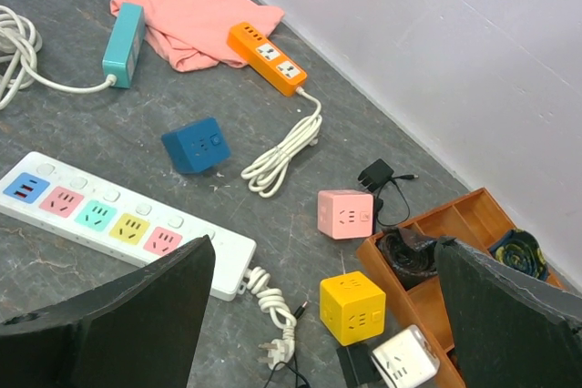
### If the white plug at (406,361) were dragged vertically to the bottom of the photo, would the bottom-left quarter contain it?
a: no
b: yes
a

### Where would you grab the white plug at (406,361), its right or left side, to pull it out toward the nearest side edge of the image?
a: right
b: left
a

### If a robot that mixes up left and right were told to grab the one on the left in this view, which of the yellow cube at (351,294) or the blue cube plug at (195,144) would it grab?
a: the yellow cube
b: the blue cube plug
a

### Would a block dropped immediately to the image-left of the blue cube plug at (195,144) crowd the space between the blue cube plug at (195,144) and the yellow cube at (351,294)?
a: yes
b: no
b

